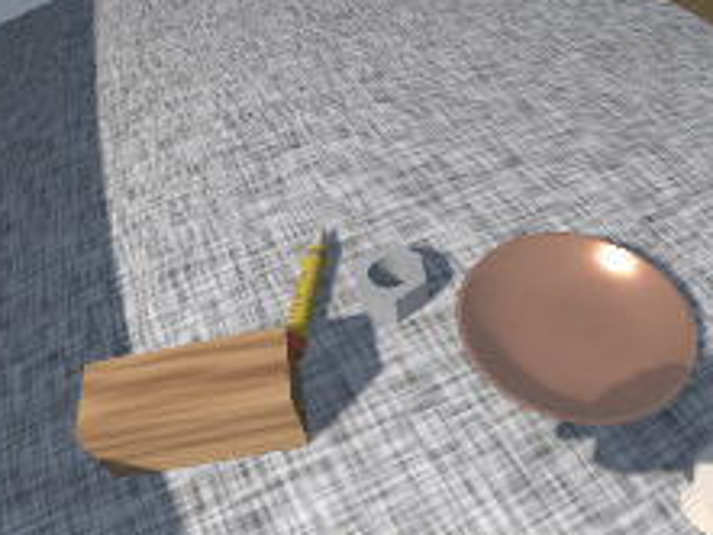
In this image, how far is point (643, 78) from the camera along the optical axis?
1.730 ft

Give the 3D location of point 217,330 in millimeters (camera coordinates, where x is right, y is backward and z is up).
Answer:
(-83, -344, -35)

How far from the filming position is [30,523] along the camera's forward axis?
26.8cm

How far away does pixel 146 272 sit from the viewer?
1.275ft

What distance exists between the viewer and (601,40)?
0.59 m

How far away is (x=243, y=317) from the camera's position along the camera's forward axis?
349 millimetres

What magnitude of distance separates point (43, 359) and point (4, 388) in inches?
1.32

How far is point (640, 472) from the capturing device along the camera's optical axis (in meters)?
0.25

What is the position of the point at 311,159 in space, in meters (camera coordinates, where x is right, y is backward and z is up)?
(-0.036, -0.456, 0.084)

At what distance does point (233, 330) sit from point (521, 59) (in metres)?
0.40

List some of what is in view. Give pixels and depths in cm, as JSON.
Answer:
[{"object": "nut", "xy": [382, 272], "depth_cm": 35.0}, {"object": "block", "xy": [195, 404], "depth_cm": 25.6}, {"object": "bowl", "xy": [575, 327], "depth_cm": 31.2}, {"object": "marker", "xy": [308, 294], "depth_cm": 33.7}]

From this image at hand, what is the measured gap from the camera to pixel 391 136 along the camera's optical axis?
1.534ft

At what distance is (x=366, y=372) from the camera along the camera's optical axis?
0.31 meters
